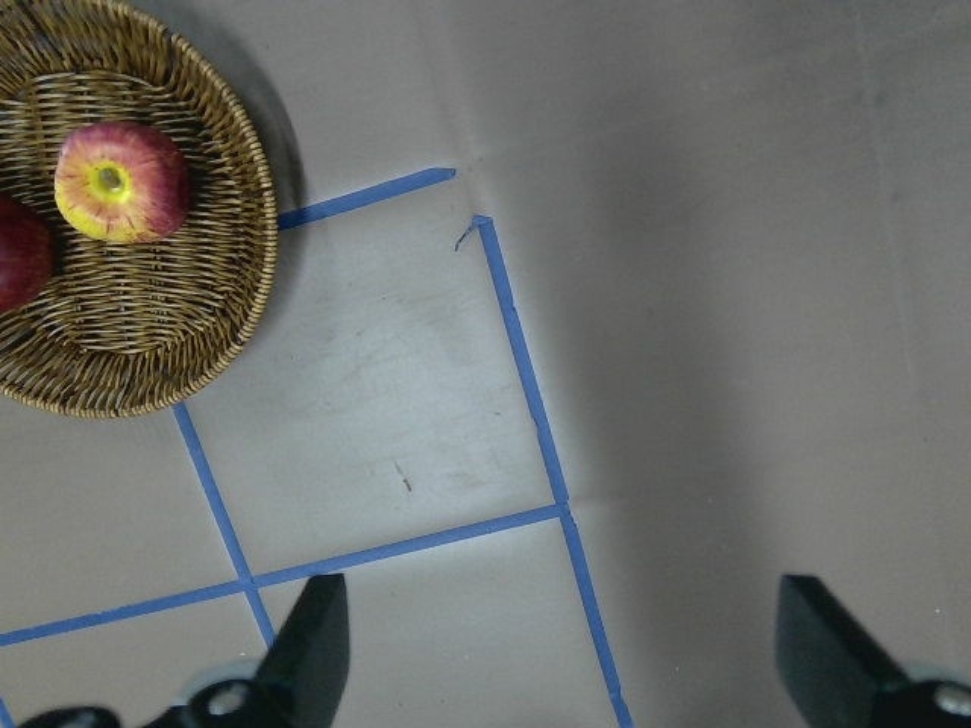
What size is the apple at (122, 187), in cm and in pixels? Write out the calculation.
Physical size: about 6.5 cm
Endpoints: (122, 122), (122, 241)
Size in pixels = 241 - 122 = 119 px
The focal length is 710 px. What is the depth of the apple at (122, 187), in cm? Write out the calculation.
Distance from the camera = focal length * physical size / size in pixels = 710 * 6.5 / 119 = 38.8 cm
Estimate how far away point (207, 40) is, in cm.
42.3
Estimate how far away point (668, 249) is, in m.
0.441
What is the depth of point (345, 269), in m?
0.454
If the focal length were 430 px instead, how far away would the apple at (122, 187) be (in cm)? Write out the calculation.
Distance from the camera = focal length * physical size / size in pixels = 430 * 6.5 / 119 = 23.5 cm
